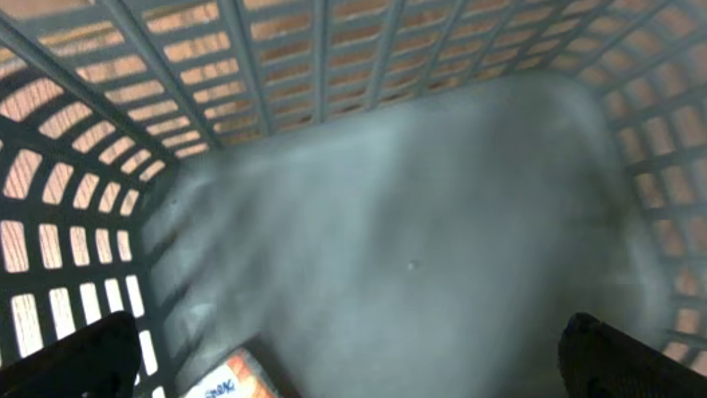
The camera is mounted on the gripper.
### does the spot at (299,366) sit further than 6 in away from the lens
Yes.

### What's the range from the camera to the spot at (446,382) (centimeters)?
30.7 cm.

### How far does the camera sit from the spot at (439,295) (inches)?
12.4 in.

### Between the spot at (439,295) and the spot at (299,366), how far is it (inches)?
4.3 in.

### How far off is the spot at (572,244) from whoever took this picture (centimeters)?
32.6 cm.

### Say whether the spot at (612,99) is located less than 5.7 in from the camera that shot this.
No.

